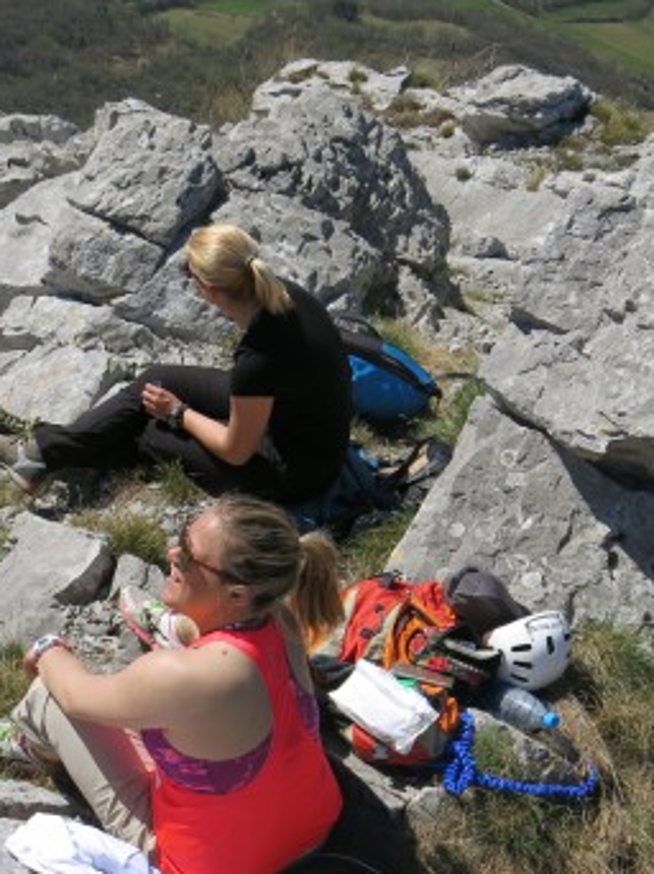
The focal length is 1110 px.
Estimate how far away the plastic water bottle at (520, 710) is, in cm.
501.6
